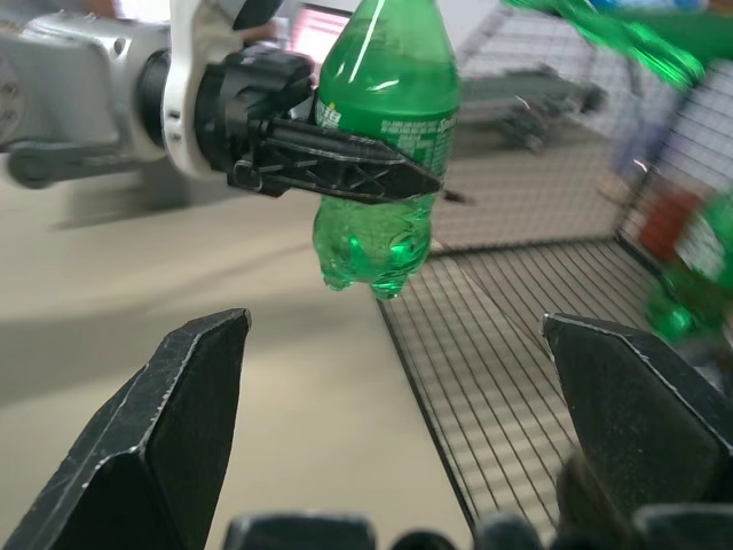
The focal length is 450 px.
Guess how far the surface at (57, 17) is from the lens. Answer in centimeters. 20.1 cm
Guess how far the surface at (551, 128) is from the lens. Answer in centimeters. 61.8 cm
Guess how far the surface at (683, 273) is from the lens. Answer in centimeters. 30.0 cm
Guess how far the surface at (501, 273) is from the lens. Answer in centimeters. 39.4 cm
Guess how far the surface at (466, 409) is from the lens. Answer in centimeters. 28.4 cm
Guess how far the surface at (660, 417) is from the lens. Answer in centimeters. 6.6 cm
